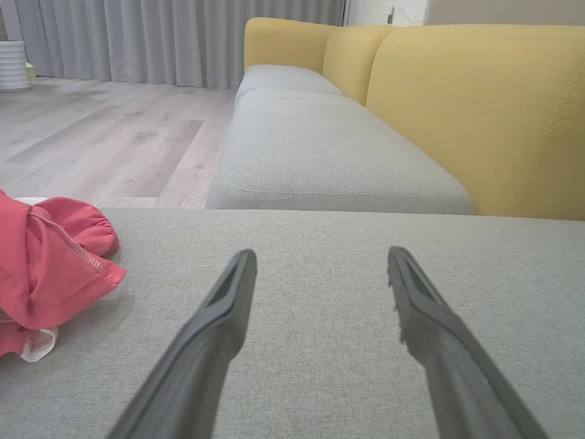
- What is the Euclidean distance between the spot at pixel (x=84, y=154) and the spot at pixel (x=173, y=106)? Answer in centimeters. Just the number.
= 122
- What is the Euclidean distance between the spot at pixel (x=133, y=27) and the spot at pixel (x=535, y=399)? Answer in centimeters. Just the number.
= 402
- What is the Euclidean distance between the spot at pixel (x=265, y=345) and the spot at pixel (x=428, y=258)? Answer in centimeters. Just the number.
= 22
- Tell me if the spot at pixel (x=173, y=106) is nearer to the camera than 400 centimeters.
= Yes
- Tell me the distance between the camera and the spot at pixel (x=428, y=258). Answer in centimeters. Just the number.
= 37
- Which is at less depth: the spot at pixel (x=535, y=399) or the spot at pixel (x=133, y=27)?
= spot at pixel (x=535, y=399)
- Compare the spot at pixel (x=84, y=154) with the spot at pixel (x=265, y=345): which one is closer to the camera?
= spot at pixel (x=265, y=345)
- Tell me the distance between the camera and the spot at pixel (x=497, y=32). Answer in centimeters. Just the number.
= 76
